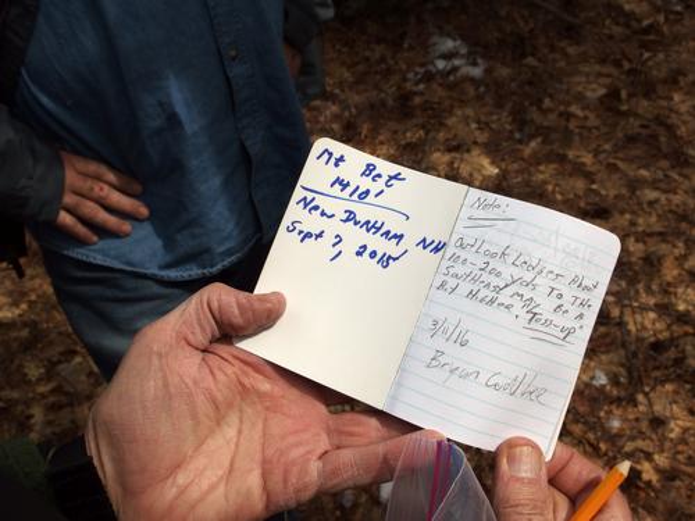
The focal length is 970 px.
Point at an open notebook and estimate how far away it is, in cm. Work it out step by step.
Location: (432, 298)
Opposite edges: (277, 239), (583, 353)
Apparent size = √((583 - 277)² + (353 - 239)²) = 327 px
Actual size ≈ 16.2 cm
Depth = focal length × actual size / apparent size = 970 × 16.2 / 327 = 48.1 cm
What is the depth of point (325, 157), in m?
0.506
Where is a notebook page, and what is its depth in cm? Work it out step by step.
Location: (355, 267)
Opposite edges: (324, 384), (385, 161)
Apparent size = √((385 - 324)² + (384 - 161)²) = 231 px
Actual size ≈ 11.8 cm
Depth = focal length × actual size / apparent size = 970 × 11.8 / 231 = 49.5 cm
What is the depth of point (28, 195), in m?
0.513
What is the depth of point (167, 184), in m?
0.536
